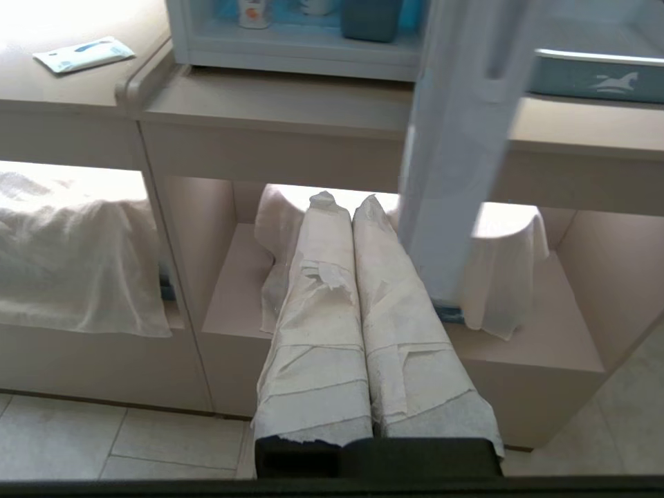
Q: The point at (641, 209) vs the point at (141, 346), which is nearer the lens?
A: the point at (641, 209)
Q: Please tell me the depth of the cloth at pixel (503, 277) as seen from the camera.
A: roughly 84.1cm
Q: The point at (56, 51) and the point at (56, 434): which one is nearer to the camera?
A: the point at (56, 51)
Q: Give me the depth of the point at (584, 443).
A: roughly 122.1cm
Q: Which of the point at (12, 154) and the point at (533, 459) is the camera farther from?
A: the point at (533, 459)
